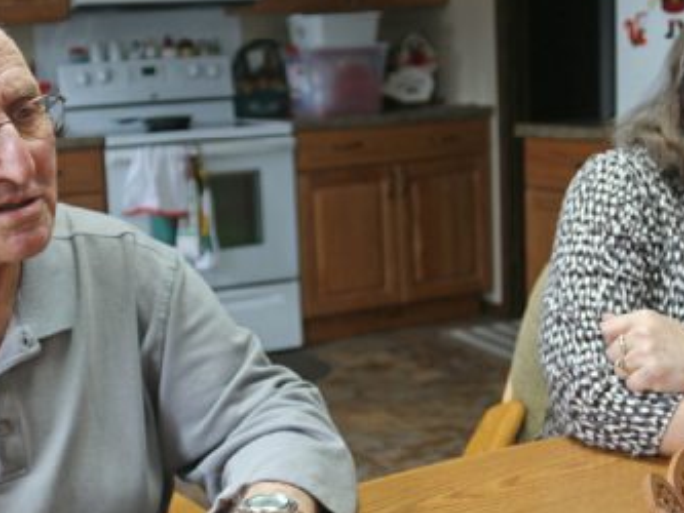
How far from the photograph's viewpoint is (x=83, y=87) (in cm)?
462

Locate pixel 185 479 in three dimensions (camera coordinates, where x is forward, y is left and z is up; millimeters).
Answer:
(1425, 178, -254)

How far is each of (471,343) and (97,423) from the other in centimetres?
342

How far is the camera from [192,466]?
139cm

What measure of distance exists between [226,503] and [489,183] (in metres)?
3.91

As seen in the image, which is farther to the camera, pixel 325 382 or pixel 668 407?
pixel 325 382

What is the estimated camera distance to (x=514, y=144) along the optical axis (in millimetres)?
4902

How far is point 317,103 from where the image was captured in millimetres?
4747

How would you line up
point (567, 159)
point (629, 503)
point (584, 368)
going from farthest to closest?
point (567, 159) → point (584, 368) → point (629, 503)

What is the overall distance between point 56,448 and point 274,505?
0.26 metres

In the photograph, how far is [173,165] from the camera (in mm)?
4221

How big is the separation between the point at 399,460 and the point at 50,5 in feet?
6.92

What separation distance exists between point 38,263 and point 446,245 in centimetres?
367

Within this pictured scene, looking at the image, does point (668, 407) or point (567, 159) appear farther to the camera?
point (567, 159)

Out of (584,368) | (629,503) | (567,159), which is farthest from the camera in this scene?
(567,159)

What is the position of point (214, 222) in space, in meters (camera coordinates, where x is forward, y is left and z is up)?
(4.37, 0.44, 0.12)

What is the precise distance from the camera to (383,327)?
491 centimetres

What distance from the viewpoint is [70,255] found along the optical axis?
1.37m

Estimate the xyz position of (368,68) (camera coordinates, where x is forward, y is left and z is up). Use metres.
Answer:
(4.84, -0.10, 0.72)

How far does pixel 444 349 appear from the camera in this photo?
4582 millimetres

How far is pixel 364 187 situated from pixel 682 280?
312cm

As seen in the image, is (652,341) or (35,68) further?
(35,68)

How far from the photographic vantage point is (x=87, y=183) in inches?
165
